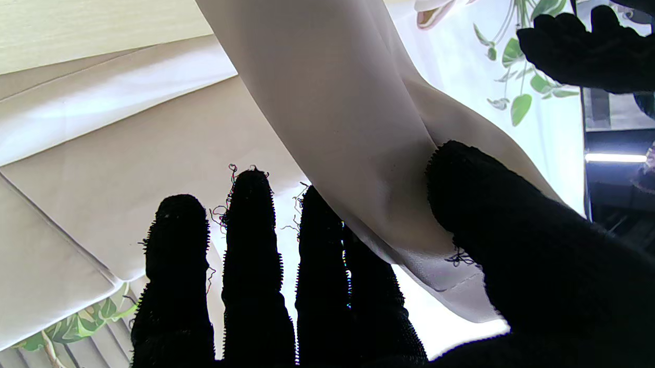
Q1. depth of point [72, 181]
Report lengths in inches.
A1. 15.4in

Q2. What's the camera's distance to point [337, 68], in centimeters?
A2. 8.6cm

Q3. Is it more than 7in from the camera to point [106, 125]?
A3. Yes

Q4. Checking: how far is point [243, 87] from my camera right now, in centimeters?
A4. 48.4cm

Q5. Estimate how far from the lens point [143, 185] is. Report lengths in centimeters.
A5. 42.4cm

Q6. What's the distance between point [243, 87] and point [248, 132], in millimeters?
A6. 78mm

